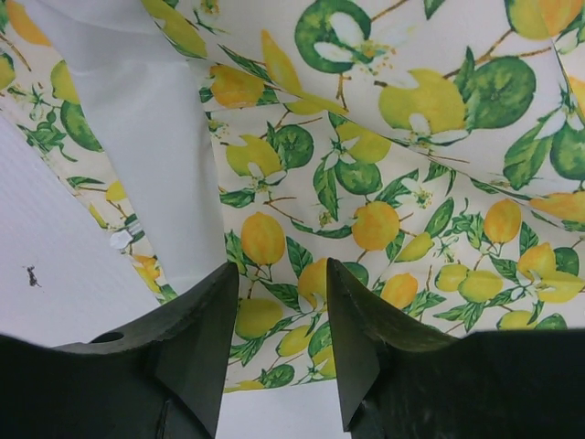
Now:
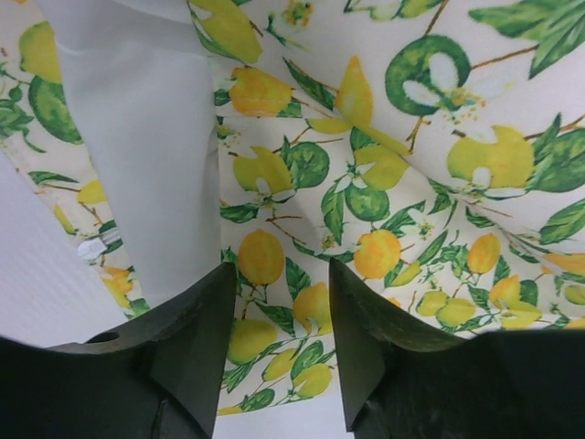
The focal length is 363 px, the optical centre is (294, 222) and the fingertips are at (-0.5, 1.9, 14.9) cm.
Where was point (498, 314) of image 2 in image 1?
[531, 285]
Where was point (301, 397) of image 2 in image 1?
[324, 376]
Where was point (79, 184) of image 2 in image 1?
[106, 184]
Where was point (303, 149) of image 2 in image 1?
[286, 132]
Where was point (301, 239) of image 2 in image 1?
[298, 218]
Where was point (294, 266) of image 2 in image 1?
[295, 245]
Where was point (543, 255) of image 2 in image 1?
[529, 204]
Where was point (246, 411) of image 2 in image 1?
[267, 387]
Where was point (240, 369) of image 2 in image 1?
[251, 344]
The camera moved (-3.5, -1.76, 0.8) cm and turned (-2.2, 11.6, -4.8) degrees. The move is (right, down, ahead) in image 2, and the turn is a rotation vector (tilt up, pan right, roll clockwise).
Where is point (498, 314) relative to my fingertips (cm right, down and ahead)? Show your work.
Same point in image 1: (531, 285)
Lens distortion: small
Without the rotation = (531, 285) rotated by (2.2, -11.6, 4.8) degrees = (432, 280)
Shift in x = 432 - 498 = -66 px
Pixels from centre = 432 - 294 = 138 px
Depth = (focal length × move right - pixels from centre × move ahead) / shift = (363 × (-3.5) - 138 × 0.8) / (-66) = (-1270.5 - 110.4) / (-66) = -1380.9 / (-66) = 20.9 cm
Right of the camera ≈ 11.9 cm
Down from the camera ≈ 5.4 cm
From the fingertips = (right, down, depth) - fingertips = (11.9, 5.4, 20.9) - (-0.5, 1.9, 14.9) = (12.4, 3.5, 6.0) cm
Between the fingers? no
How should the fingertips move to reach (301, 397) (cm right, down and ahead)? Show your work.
Same point in image 1: (324, 376)
Lens distortion: small
Without the rotation = (324, 376) rotated by (2.2, -11.6, 4.8) degrees = (238, 360)
Shift in x = 238 - 301 = -63 px
Pixels from centre = 238 - 294 = -56 px
Depth = (focal length × move right - pixels from centre × move ahead) / shift = (363 × (-3.5) - (-56) × 0.8) / (-63) = (-1270.5 - (-44.8)) / (-63) = -1225.7 / (-63) = 19.5 cm
Right of the camera = (x - centre x) × depth / focal length = (301 - 294) × 19.5 / 363 = 0.4 cm
Down from the camera = (y - centre y) × depth / focal length = (397 - 222) × 19.5 / 363 = 9.4 cm
From the fingertips = (right, down, depth) - fingertips = (0.4, 9.4, 19.5) - (-0.5, 1.9, 14.9) = (0.9, 7.5, 4.6) cm
Between the fingers? no
